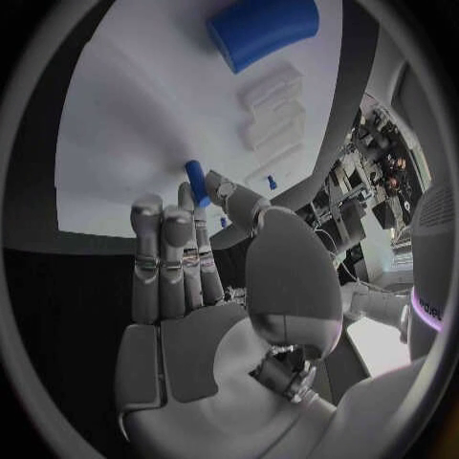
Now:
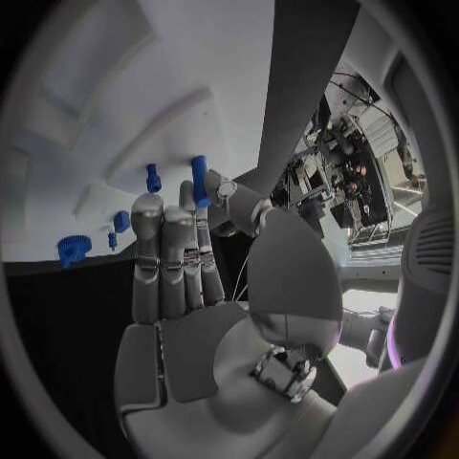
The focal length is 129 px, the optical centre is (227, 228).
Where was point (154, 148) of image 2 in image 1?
[273, 167]
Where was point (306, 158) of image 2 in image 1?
[344, 157]
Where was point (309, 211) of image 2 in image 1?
[350, 212]
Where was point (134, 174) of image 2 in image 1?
[258, 179]
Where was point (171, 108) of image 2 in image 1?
[287, 151]
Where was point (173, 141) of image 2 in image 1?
[282, 164]
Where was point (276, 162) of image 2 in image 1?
[323, 170]
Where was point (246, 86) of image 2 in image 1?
[314, 138]
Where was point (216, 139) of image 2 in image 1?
[297, 162]
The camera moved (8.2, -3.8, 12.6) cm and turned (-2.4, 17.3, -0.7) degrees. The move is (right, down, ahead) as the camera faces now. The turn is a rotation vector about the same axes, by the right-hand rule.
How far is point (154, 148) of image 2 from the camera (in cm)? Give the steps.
Same point in image 1: (273, 167)
Lens distortion: too large to triangulate
Estimated depth ≈ 9.5 cm
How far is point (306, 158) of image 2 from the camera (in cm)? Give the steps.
Same point in image 1: (344, 157)
Lens distortion: too large to triangulate
Estimated depth ≈ 110.3 cm
